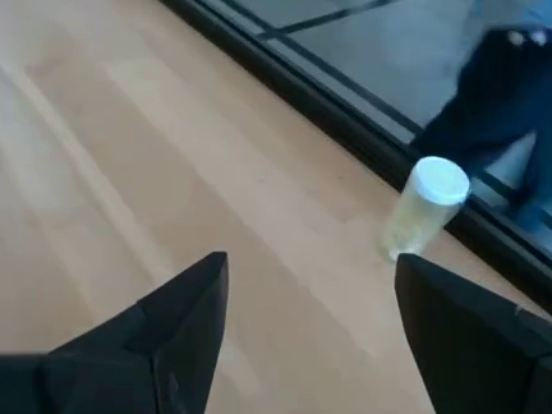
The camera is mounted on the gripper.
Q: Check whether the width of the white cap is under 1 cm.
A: No.
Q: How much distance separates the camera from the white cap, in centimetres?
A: 20.0 cm.
